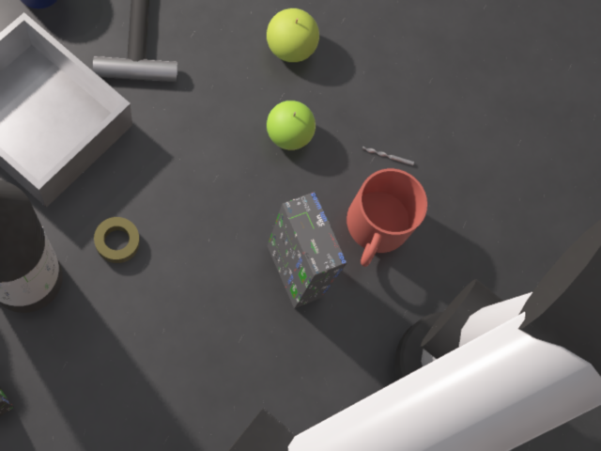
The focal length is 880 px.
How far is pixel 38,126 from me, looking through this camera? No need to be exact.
1.15 metres

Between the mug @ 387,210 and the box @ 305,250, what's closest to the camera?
The box

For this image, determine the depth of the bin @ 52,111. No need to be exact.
1.16 metres

